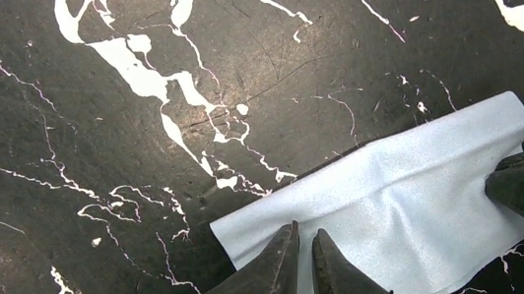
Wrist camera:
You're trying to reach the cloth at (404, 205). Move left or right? Right.
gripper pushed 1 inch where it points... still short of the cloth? no
